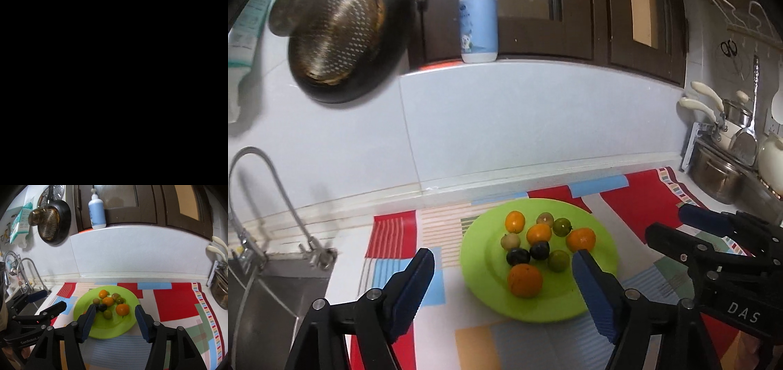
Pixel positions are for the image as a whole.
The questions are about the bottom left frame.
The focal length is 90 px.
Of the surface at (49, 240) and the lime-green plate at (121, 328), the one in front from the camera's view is the lime-green plate at (121, 328).
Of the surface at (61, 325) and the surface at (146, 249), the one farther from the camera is the surface at (146, 249).
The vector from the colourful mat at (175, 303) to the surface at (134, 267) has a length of 0.215 meters.
